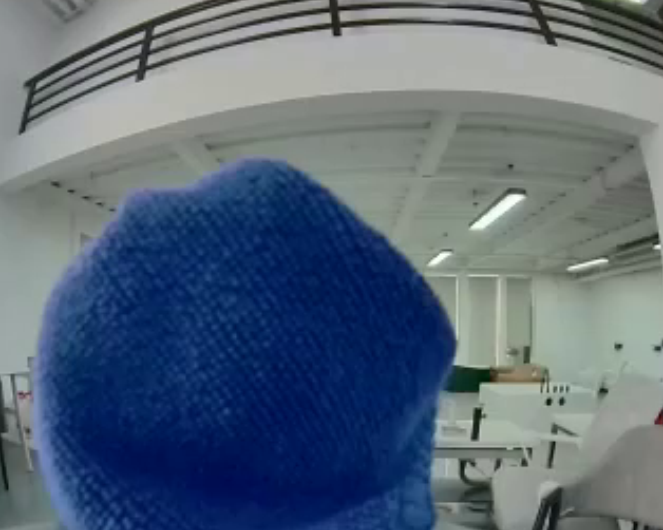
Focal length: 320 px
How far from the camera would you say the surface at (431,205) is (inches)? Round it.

Depth: 163 in.

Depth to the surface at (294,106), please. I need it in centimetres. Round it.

It's roughly 185 cm from the lens.

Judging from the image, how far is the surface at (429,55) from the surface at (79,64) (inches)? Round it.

114 in or so.

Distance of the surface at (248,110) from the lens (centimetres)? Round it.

Approximately 184 cm.

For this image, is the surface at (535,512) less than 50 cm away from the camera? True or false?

False.

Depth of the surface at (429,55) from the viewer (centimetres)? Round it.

Close to 179 cm.

